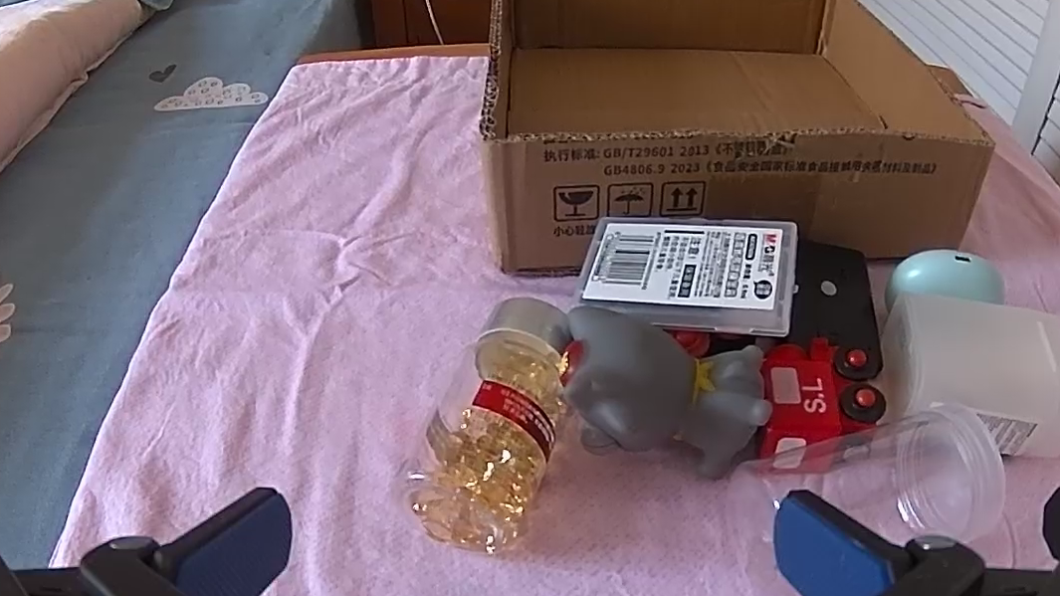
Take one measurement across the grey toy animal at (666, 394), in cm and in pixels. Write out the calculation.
True size ≈ 7.0 cm
Endpoints: (569, 372), (767, 418)
Size in the image = √((767 − 569)² + (418 − 372)²) = 203 px
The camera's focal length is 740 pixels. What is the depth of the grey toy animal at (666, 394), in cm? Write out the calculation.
Depth = focal length × true size ÷ size in the image = 740 × 7.0 ÷ 203 = 25.5 cm
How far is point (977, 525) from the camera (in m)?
0.211
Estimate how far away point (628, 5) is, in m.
0.491
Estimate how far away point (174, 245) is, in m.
0.519
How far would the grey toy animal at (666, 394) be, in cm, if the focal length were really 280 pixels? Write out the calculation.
Depth = focal length × true size ÷ size in the image = 280 × 7.0 ÷ 203 = 9.7 cm
